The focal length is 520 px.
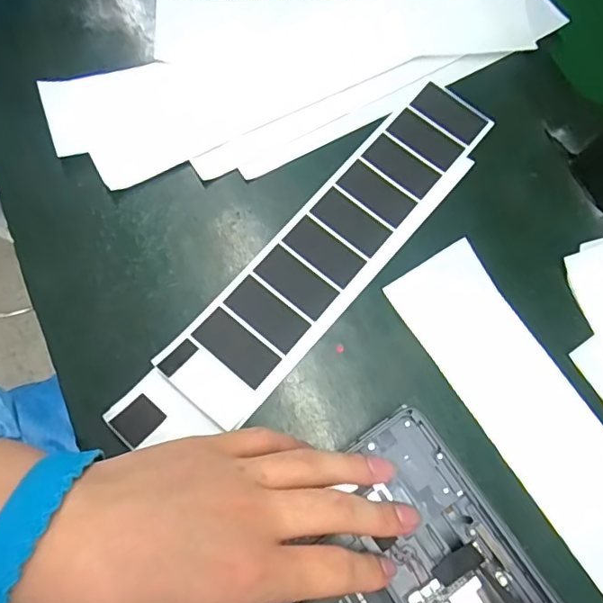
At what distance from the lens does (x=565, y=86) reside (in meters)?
0.358

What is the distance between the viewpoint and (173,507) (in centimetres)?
20.3

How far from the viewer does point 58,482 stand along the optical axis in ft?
0.664

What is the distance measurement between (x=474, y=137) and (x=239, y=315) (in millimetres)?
198

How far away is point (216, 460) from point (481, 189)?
0.786 feet

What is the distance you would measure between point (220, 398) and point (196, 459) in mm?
69

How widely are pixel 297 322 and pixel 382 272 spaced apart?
0.061 metres

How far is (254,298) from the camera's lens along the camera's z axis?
316 millimetres

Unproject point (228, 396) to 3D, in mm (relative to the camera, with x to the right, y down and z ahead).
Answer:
(-41, 53, 294)

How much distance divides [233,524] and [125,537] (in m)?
0.040

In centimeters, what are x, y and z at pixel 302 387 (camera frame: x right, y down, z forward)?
(0.1, 4.9, 30.1)

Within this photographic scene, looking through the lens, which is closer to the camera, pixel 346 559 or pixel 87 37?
pixel 346 559

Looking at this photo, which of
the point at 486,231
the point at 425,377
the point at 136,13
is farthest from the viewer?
the point at 136,13

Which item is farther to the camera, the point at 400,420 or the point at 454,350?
the point at 454,350

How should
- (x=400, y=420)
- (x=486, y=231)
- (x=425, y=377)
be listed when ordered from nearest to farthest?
(x=400, y=420) < (x=425, y=377) < (x=486, y=231)

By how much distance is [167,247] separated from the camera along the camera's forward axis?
1.062 ft

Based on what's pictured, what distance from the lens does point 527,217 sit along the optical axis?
0.341 meters

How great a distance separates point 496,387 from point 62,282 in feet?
0.870

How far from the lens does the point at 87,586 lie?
0.627 ft

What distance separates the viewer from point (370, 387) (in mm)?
304

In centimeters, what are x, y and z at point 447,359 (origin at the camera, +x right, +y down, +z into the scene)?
(8.6, 3.4, 31.0)

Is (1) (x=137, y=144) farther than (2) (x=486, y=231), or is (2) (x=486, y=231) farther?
(1) (x=137, y=144)

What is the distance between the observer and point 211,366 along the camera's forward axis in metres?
0.299
